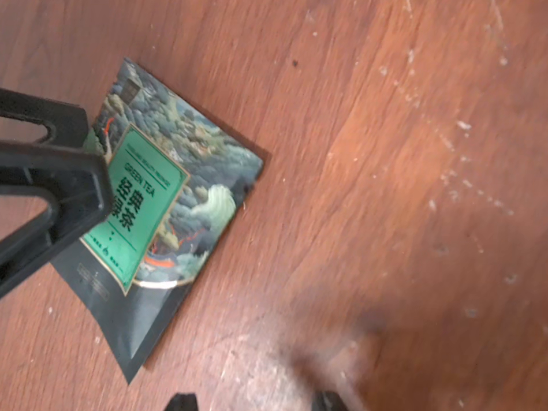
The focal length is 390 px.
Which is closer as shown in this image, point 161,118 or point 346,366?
point 346,366

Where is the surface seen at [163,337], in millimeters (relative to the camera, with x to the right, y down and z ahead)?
(-40, 44, 139)

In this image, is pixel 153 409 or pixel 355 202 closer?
pixel 355 202

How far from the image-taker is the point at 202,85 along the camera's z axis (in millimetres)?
138

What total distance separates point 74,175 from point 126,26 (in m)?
0.084

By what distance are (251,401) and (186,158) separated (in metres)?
0.078

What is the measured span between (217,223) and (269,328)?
1.42 inches

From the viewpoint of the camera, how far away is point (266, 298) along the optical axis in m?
0.123

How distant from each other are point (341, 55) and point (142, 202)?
0.280 feet

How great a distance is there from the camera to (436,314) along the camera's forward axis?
10.3 cm

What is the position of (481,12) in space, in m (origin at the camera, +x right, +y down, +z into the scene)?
(0.053, -0.046, 0.102)

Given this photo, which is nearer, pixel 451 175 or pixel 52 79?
pixel 451 175

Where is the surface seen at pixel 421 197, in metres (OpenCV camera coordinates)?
(0.039, -0.002, 0.106)

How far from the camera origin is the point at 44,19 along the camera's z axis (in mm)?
180

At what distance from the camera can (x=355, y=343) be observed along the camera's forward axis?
11.1 centimetres

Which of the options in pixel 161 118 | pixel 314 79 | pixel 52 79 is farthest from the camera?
pixel 52 79

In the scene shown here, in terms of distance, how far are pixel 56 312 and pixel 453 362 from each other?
0.504 ft

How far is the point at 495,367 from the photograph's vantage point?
9.7 cm

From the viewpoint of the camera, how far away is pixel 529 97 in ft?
0.316

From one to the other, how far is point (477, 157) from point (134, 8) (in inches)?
5.33

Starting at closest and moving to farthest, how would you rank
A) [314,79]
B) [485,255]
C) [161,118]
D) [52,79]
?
[485,255], [314,79], [161,118], [52,79]

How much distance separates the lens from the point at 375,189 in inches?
4.37

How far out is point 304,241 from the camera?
0.119 metres
